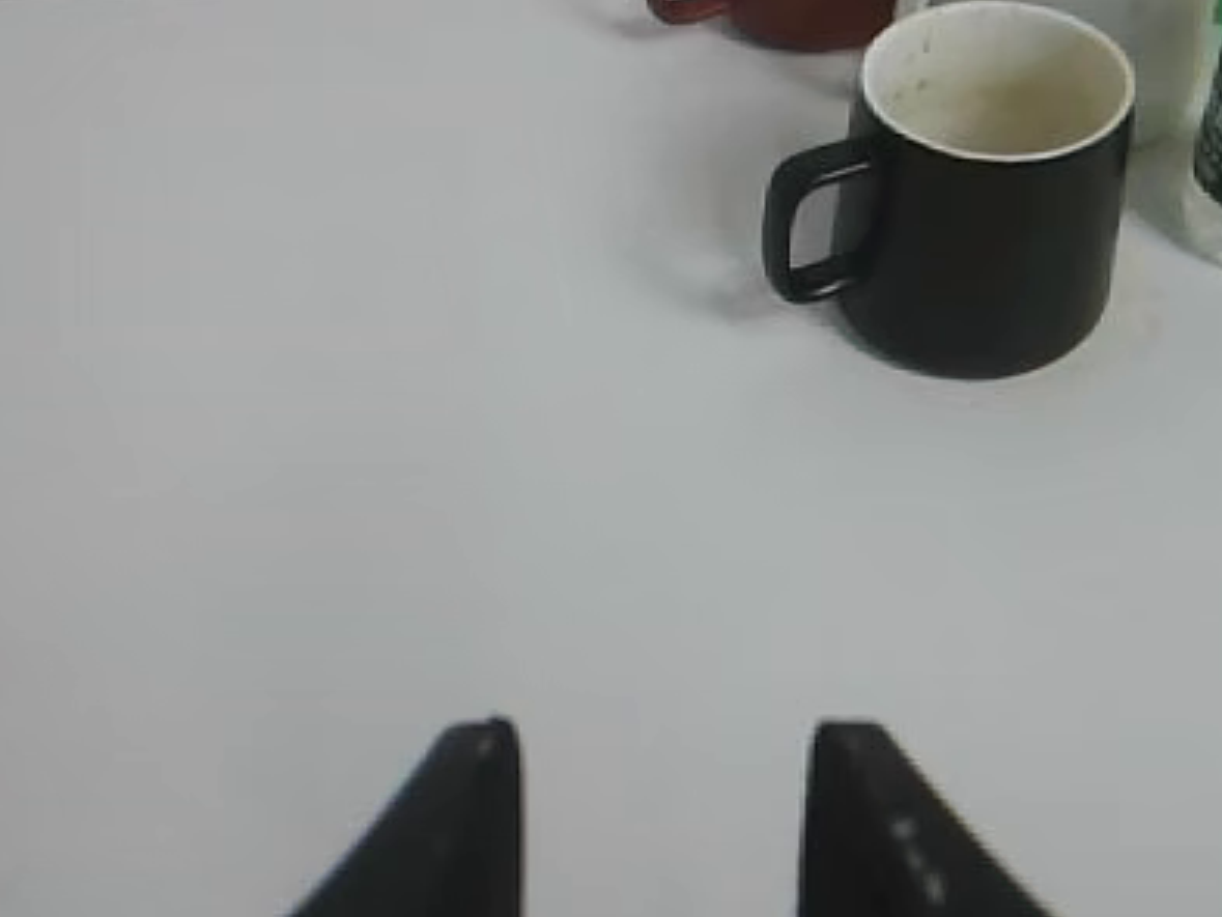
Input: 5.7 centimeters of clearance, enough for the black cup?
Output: nope
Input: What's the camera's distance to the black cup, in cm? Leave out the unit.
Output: 43.3
